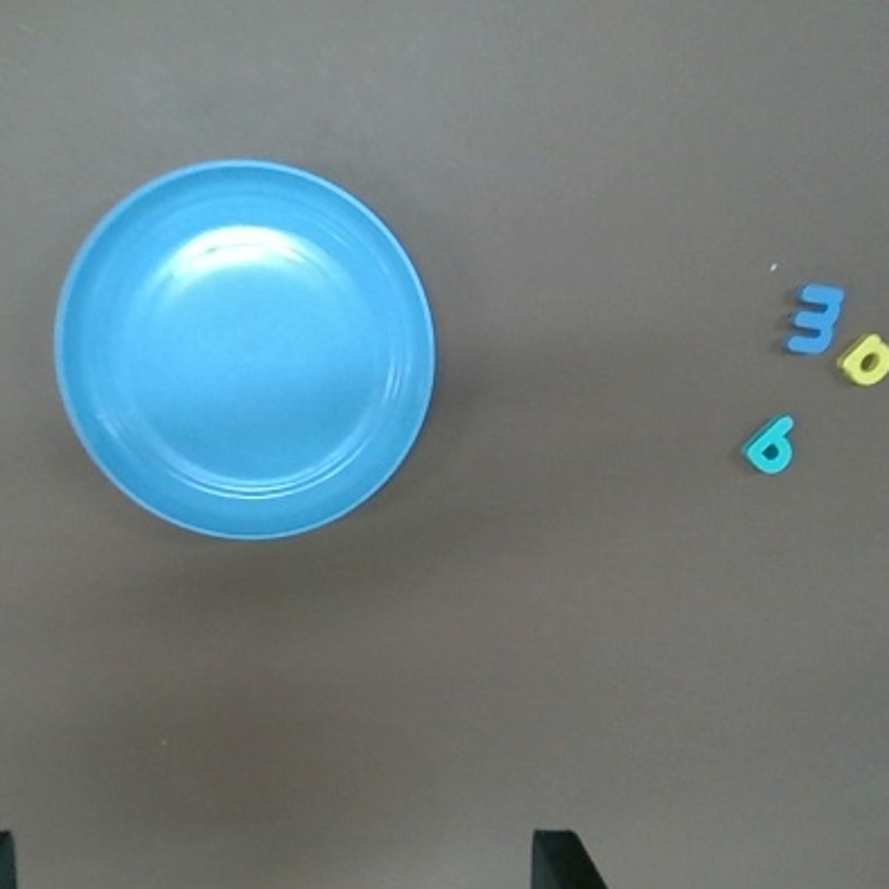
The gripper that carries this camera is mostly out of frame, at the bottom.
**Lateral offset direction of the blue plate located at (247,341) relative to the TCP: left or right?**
Left

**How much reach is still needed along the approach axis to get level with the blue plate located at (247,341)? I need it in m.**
0.322m

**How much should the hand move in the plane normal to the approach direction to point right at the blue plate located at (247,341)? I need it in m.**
0.036m left, 0.131m up

